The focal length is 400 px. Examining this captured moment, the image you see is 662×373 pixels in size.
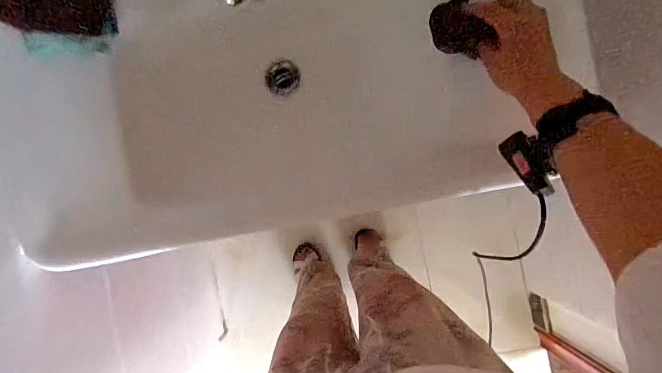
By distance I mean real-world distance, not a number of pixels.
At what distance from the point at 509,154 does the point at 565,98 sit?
0.246ft

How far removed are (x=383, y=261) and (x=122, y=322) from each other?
81.5 cm

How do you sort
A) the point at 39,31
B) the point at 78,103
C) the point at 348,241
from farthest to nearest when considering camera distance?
the point at 348,241
the point at 78,103
the point at 39,31

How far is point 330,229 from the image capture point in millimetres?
1307

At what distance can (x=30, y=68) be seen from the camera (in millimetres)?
636

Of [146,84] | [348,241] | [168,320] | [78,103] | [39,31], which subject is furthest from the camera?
[348,241]

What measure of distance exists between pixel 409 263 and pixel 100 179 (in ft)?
3.370

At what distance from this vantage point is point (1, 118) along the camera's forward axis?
1.996 ft

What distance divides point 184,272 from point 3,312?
1.705ft

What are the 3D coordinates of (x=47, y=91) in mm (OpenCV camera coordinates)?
(-481, -158, 663)

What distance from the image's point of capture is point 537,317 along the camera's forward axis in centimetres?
134.2

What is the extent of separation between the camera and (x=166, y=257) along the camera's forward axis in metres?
0.942

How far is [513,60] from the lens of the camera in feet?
1.499

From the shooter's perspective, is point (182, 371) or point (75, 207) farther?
point (182, 371)

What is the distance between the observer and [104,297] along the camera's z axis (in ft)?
2.334

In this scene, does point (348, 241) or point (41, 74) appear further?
point (348, 241)

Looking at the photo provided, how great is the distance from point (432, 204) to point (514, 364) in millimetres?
631

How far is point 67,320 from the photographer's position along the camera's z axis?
62.9cm

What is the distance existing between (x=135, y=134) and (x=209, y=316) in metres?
0.709

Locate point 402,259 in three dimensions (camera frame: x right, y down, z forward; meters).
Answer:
(0.254, 0.263, 1.429)

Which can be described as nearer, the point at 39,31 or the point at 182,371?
the point at 39,31

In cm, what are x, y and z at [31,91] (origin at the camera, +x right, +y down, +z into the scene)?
(-49.1, -15.4, 64.1)

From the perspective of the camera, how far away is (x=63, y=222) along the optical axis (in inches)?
26.58
